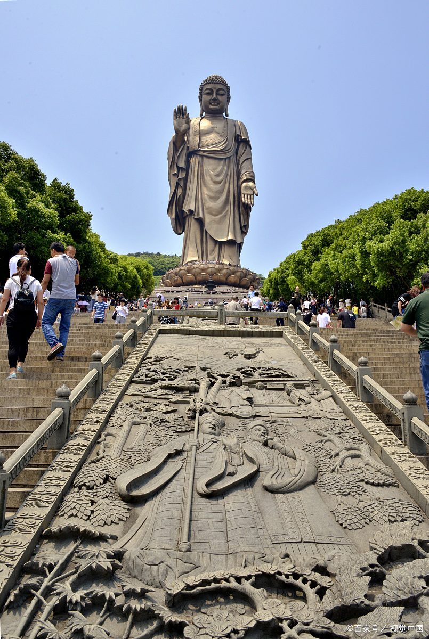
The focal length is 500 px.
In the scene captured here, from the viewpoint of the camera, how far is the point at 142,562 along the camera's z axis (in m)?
3.70

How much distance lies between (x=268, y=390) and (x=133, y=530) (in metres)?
3.54

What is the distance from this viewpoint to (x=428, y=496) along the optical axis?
176 inches

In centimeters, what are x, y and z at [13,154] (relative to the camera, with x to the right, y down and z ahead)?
(-904, -742, 2261)

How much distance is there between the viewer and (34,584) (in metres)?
3.46

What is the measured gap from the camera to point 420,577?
141 inches

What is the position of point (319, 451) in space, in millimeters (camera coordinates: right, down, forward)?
(1115, 1407, 5355)

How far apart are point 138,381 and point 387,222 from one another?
20.5 meters

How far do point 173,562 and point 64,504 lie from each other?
1176 mm

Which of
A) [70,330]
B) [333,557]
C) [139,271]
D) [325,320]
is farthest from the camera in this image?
[139,271]

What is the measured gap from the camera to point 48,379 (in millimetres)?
7141

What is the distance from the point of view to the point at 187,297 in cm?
2412

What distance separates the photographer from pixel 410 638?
308 cm

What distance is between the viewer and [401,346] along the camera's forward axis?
1073 centimetres

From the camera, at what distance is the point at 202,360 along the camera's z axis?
8.25 metres

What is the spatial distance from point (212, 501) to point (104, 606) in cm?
136

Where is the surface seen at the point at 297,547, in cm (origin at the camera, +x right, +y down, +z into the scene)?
(65, 180, 398)

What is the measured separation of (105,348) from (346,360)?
460cm

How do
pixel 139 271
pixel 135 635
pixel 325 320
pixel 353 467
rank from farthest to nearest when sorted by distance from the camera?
pixel 139 271, pixel 325 320, pixel 353 467, pixel 135 635

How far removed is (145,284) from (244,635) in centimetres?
6408

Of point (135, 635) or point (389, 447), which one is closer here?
point (135, 635)

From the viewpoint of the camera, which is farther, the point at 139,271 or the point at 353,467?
the point at 139,271
